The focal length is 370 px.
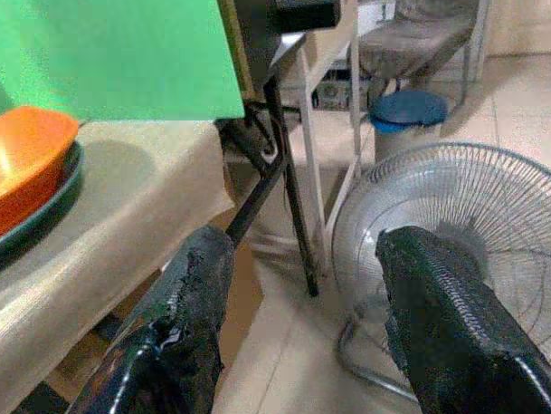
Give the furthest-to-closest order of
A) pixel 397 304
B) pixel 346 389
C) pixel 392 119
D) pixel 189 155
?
pixel 392 119 > pixel 346 389 > pixel 189 155 > pixel 397 304

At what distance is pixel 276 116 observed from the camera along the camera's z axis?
688 millimetres

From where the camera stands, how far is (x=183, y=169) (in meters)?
0.364

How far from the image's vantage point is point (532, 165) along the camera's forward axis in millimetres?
516

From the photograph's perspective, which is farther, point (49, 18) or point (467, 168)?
point (467, 168)

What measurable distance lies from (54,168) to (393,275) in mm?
294

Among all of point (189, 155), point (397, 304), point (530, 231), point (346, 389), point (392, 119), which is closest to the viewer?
point (397, 304)

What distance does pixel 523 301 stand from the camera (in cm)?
55.0

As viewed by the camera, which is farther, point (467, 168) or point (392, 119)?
point (392, 119)

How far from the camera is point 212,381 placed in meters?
0.074

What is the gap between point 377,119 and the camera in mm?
1174

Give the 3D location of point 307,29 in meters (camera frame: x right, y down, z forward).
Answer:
(0.057, -0.316, 0.653)

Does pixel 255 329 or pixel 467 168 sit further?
pixel 255 329

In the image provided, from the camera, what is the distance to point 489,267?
1.896 feet

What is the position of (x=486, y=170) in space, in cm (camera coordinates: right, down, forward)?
(32.8, -5.6, 56.6)

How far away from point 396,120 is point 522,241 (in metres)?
0.650

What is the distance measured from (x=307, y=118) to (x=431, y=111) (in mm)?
541

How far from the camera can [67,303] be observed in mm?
268

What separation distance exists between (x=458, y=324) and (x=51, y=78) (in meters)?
0.525

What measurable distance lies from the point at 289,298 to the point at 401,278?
3.188 ft

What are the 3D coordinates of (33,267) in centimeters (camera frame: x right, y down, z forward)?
(-17.1, 4.3, 26.2)

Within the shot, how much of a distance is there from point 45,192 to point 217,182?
0.570 ft

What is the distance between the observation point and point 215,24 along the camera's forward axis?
1.104 feet
